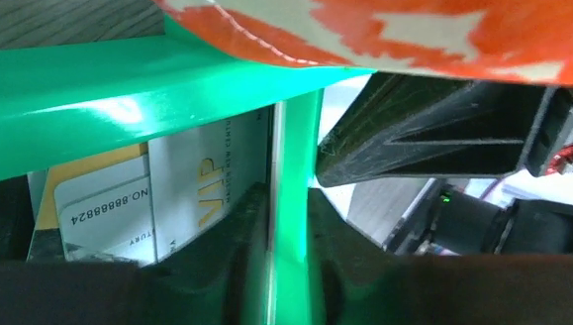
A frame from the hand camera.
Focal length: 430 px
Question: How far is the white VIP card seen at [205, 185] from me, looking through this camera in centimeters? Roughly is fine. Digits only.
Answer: 16

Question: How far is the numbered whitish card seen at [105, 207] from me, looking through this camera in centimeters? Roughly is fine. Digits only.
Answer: 13

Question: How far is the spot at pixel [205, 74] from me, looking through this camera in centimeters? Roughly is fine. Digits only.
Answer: 8

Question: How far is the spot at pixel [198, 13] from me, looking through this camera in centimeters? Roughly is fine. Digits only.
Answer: 7

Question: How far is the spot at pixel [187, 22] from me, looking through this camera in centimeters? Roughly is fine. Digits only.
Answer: 7

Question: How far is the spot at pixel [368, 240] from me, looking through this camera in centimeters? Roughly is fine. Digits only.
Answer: 9

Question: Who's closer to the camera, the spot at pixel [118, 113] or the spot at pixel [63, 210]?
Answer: spot at pixel [118, 113]

